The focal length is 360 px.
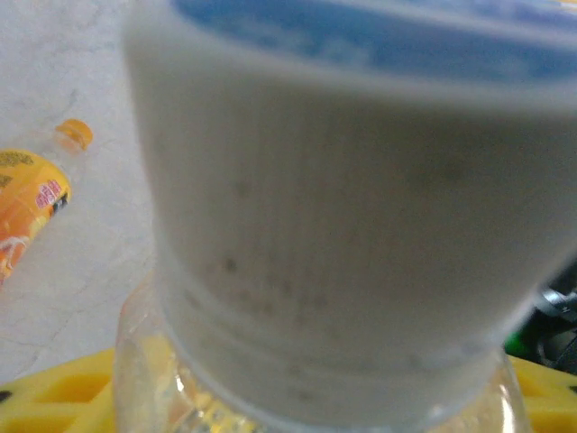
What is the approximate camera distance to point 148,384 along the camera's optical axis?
67mm

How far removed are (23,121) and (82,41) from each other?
0.17 metres

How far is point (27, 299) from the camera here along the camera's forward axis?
0.946ft

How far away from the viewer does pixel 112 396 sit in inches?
2.42

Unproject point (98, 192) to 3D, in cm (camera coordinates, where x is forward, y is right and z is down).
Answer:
(38.4, -20.2, -2.7)

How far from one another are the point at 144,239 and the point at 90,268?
7.5 centimetres

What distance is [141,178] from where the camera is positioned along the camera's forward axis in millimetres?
442

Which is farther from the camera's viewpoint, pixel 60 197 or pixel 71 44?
pixel 71 44

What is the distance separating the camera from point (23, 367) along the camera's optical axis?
268mm

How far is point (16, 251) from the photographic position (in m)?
0.25

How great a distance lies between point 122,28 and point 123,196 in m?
0.30

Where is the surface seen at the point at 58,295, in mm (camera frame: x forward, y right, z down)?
(308, -198, 68)

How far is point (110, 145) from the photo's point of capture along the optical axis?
425mm

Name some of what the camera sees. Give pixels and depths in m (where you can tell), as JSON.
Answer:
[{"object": "blurred white cap", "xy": [342, 225]}, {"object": "orange bottle", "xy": [22, 203], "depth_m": 0.259}]

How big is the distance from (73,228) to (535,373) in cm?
37.7

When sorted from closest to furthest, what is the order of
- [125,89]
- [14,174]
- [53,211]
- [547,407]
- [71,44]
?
[547,407] → [14,174] → [53,211] → [71,44] → [125,89]

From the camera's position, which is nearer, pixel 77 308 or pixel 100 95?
pixel 77 308

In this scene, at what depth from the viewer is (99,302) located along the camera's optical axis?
33.5 cm
